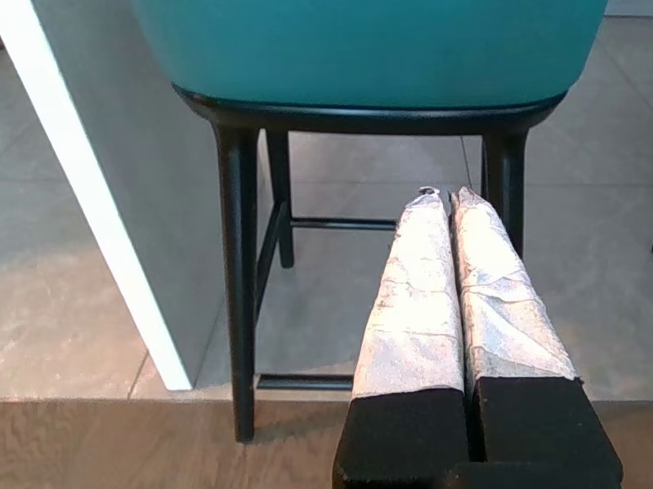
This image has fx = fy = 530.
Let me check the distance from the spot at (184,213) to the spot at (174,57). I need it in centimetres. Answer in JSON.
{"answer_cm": 43}

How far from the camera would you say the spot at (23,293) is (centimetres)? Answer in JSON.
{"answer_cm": 108}

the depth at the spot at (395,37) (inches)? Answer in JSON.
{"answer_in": 14}

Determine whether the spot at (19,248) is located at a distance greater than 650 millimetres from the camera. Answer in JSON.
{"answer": true}

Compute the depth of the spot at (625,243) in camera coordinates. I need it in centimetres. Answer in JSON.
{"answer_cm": 105}

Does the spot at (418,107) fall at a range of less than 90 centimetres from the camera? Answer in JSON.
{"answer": true}

